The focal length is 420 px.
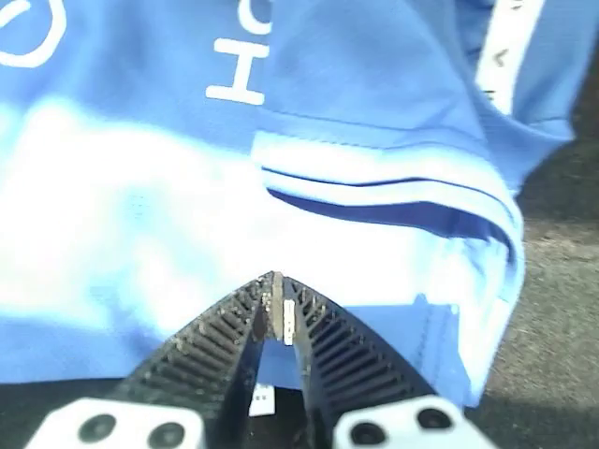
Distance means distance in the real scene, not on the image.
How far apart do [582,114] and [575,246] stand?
4.8 cm

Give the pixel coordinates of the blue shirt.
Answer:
[374, 123]

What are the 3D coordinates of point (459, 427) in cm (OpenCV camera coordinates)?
(2.8, 3.6, 7.4)

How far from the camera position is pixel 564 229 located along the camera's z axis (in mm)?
158

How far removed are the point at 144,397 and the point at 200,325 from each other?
0.083ft

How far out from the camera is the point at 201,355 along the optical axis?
3.73 inches

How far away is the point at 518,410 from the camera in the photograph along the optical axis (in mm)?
174

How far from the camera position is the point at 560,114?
0.473 ft

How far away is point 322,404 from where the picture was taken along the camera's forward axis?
8.3 cm

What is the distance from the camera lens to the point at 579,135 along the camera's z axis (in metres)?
0.151

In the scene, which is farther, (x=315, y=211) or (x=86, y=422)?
(x=315, y=211)

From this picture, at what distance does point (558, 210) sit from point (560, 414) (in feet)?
0.280

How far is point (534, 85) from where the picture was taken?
147 millimetres

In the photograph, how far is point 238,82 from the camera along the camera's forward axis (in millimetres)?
141

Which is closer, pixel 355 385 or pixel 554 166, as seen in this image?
pixel 355 385

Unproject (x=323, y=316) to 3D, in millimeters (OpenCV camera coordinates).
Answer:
(7, 26, 112)
